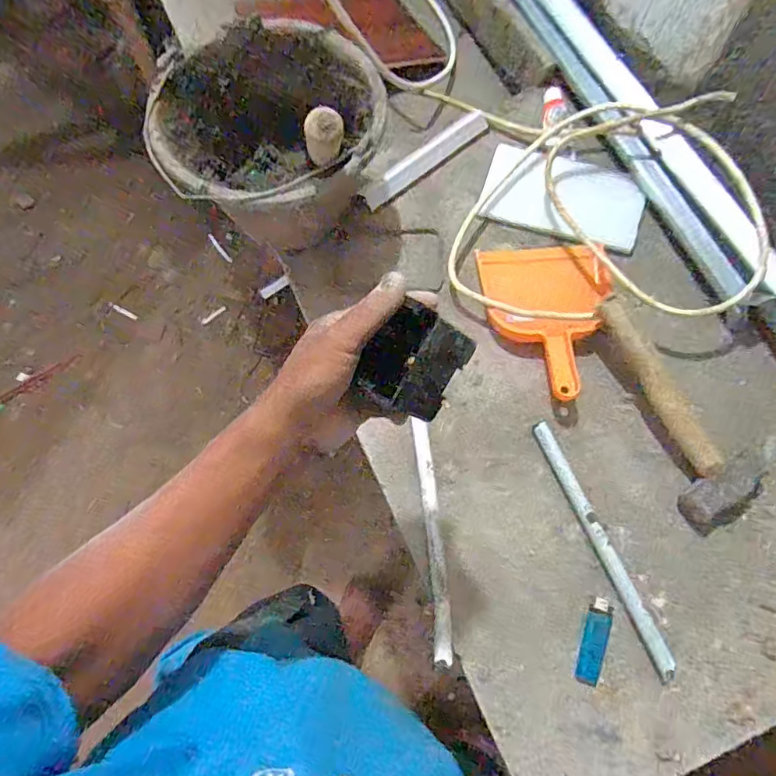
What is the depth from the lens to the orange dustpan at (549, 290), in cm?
64.5
